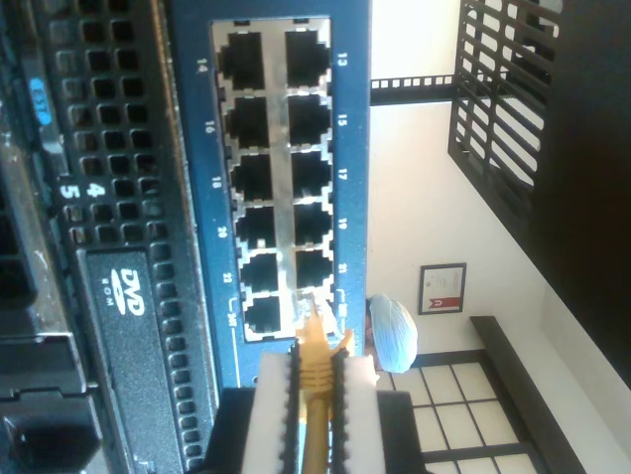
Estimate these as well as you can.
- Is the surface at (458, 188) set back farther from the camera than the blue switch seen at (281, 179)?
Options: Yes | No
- Yes
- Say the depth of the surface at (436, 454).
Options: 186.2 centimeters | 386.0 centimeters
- 386.0 centimeters
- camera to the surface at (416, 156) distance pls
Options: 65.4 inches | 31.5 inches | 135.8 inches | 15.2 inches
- 135.8 inches
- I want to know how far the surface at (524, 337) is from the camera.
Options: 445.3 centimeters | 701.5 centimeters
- 445.3 centimeters
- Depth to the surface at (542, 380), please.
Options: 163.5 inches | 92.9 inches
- 163.5 inches
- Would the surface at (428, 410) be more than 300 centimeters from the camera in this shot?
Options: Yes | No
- Yes
